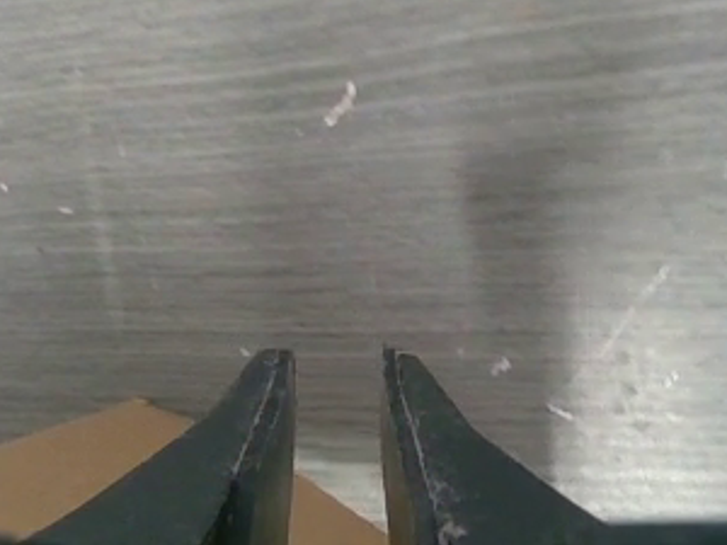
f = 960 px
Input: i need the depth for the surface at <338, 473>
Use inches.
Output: 9.9 inches
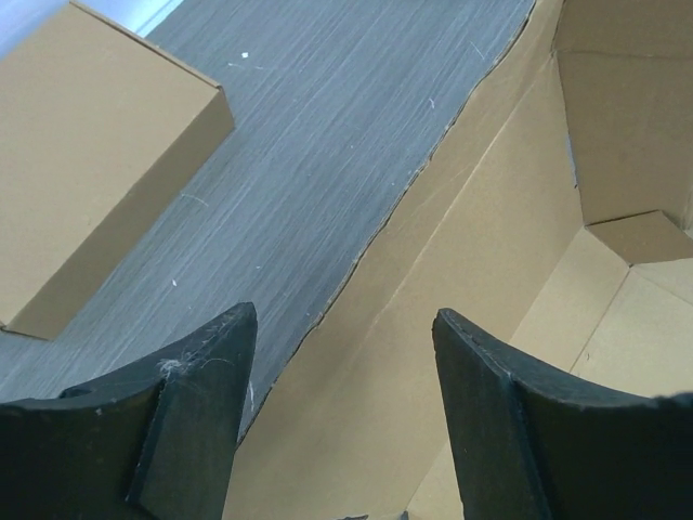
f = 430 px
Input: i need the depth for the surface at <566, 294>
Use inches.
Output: 14.7 inches
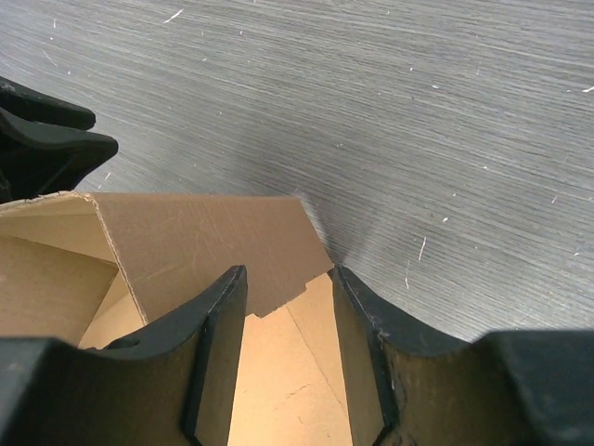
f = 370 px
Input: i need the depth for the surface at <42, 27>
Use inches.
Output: 17.0 inches
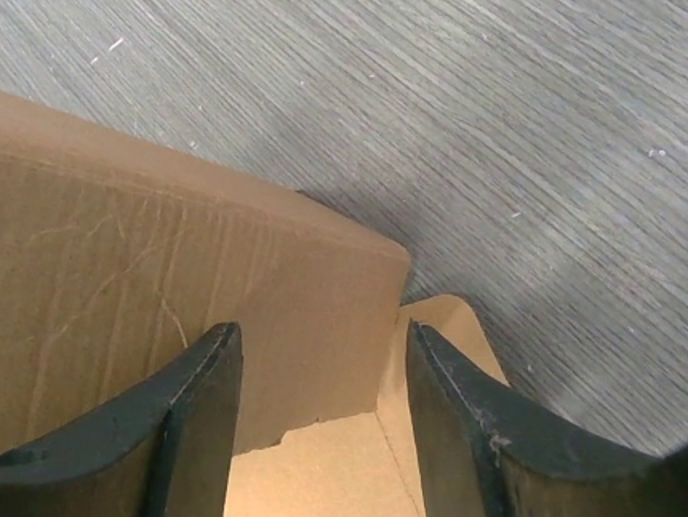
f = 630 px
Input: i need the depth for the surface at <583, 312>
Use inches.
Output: 8.3 inches
